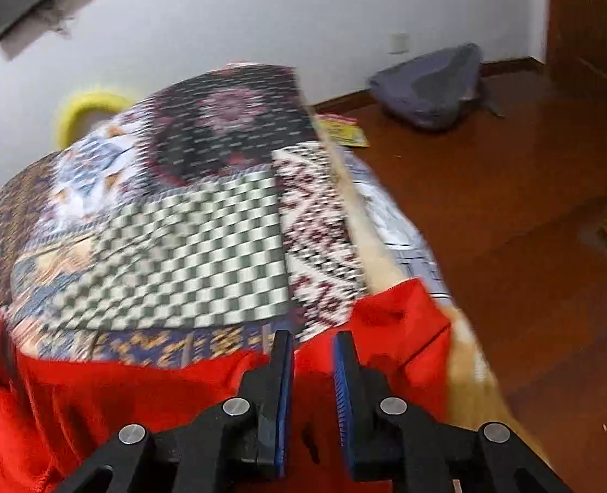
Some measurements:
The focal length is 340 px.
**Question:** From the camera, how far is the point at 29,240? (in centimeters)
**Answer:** ~40.2 cm

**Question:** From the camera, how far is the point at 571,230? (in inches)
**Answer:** ~30.3 in

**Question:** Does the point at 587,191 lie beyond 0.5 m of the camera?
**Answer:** Yes

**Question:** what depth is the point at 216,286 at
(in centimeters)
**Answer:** ~32.6 cm

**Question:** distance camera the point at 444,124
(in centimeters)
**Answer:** ~108.6 cm

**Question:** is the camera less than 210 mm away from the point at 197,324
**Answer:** No

